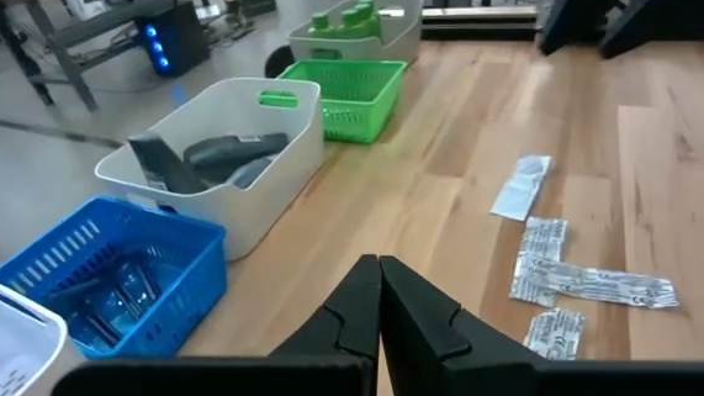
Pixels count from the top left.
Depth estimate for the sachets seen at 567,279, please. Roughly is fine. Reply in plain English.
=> Relative to the camera, the sachets seen at 567,279 sit at a depth of 281 millimetres.
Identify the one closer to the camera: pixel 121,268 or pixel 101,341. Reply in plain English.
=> Looking at pixel 121,268 and pixel 101,341, what sits nearer the lens is pixel 101,341.
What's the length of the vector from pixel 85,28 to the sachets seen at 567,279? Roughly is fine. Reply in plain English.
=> Between pixel 85,28 and the sachets seen at 567,279, the distance is 3708 millimetres.
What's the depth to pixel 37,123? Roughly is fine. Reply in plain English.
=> Pixel 37,123 lies at roughly 3021 millimetres from the camera.
